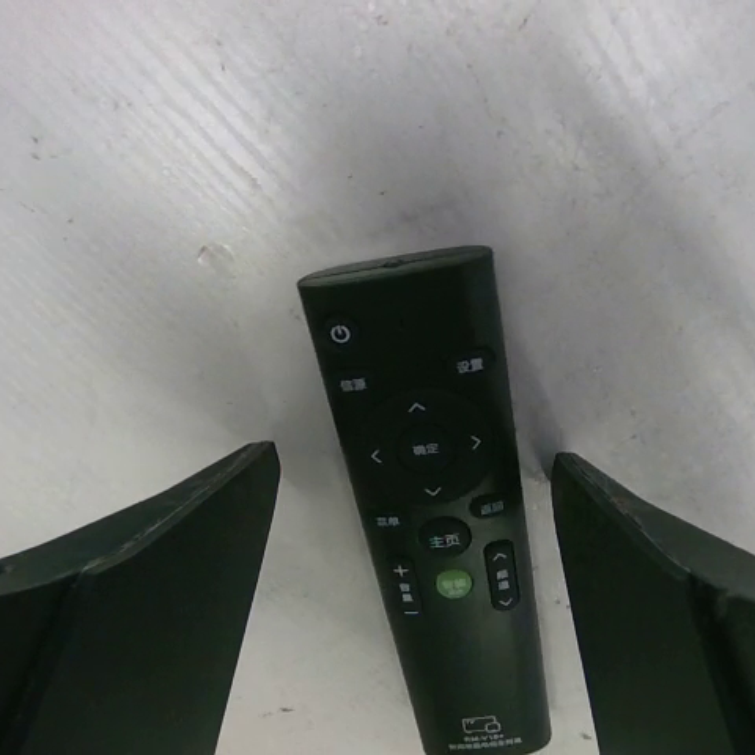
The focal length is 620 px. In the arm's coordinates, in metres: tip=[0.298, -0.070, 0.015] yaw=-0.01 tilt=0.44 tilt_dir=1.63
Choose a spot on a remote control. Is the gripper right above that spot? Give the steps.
Remote control: at (408, 337)
Where the gripper would land: (410, 455)
Error right in the image ≈ 0.001 m
Error up in the image ≈ 0.036 m
Image right, in the arm's axes = (cos(yaw), sin(yaw)) = (cos(-0.01), sin(-0.01)) = (1.000, -0.010)
Image up, in the arm's axes = (-sin(yaw), cos(yaw)) = (0.010, 1.000)
Move = error right × image right + error up × image up = 0.001 × (1.000, -0.010) + 0.036 × (0.010, 1.000) = (0.001, 0.036) m
Target = tip + move = (0.298, -0.070) + (0.001, 0.036) = (0.299, -0.034) m
Length of the move = √(0.001² + 0.036²) = 0.036 m
Lined up (within 0.02 m)? 0.036 ≥ 0.02, so no
